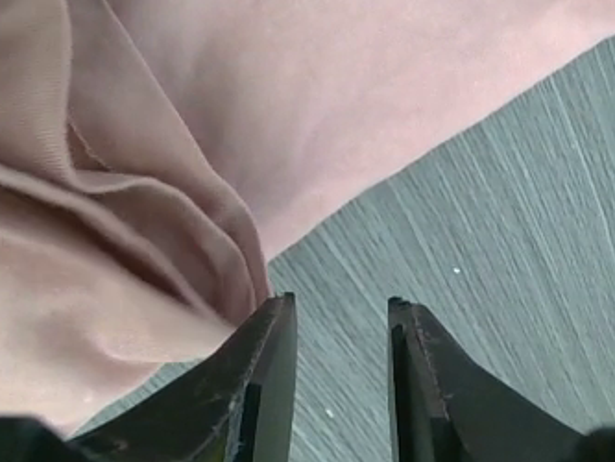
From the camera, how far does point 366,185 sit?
0.205 metres

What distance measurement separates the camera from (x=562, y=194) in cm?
26.2

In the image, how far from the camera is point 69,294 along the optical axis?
162mm

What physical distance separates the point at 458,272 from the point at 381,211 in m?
0.042

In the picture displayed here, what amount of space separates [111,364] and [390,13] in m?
0.114

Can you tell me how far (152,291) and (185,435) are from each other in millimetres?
94

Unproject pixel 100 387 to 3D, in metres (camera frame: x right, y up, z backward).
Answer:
(-0.049, -0.037, -0.176)

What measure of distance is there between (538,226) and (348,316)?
8.3 centimetres

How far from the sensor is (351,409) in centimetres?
24.1

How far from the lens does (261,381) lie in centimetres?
9.7

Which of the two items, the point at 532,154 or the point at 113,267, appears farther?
the point at 532,154

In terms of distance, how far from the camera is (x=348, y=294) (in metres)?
0.228

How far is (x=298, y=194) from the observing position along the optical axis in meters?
0.193

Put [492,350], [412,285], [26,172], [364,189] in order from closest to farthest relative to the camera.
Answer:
1. [26,172]
2. [364,189]
3. [412,285]
4. [492,350]

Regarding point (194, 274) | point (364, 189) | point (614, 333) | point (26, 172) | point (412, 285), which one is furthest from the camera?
point (614, 333)

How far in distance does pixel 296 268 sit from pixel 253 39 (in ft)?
0.231

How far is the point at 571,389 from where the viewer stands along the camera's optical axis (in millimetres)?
296

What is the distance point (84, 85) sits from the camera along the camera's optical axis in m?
0.158

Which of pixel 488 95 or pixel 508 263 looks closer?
pixel 488 95

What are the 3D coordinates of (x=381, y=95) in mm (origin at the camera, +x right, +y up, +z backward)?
(20, 37, -197)

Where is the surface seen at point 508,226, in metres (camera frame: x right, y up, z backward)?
(0.072, 0.002, -0.253)

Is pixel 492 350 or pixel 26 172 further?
pixel 492 350

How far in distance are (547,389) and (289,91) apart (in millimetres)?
177
